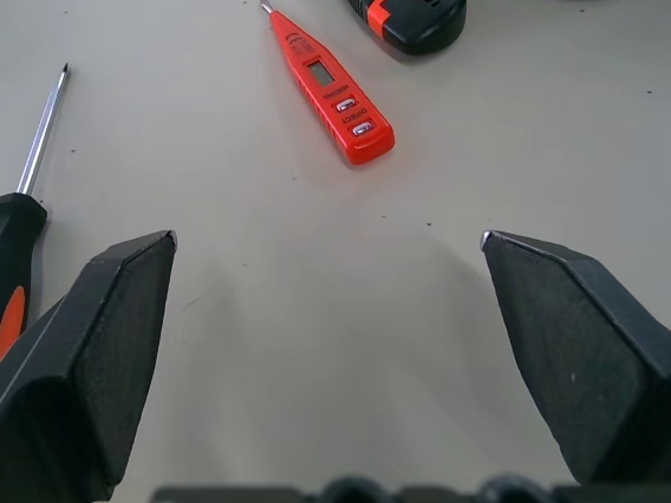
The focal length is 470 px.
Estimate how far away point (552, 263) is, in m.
0.08
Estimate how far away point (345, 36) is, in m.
0.18
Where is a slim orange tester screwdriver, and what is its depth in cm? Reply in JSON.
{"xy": [354, 122], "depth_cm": 14.6}
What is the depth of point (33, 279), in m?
0.15
